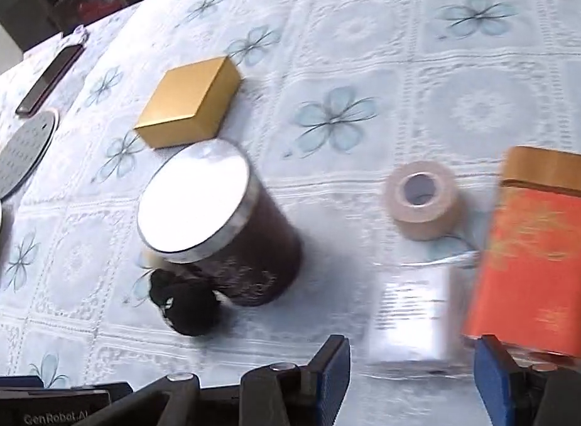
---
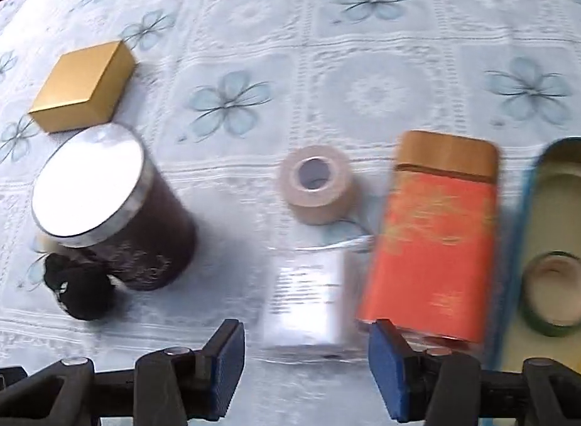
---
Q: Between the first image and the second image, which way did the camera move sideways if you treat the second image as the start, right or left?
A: left
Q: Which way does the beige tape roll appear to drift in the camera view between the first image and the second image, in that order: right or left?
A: left
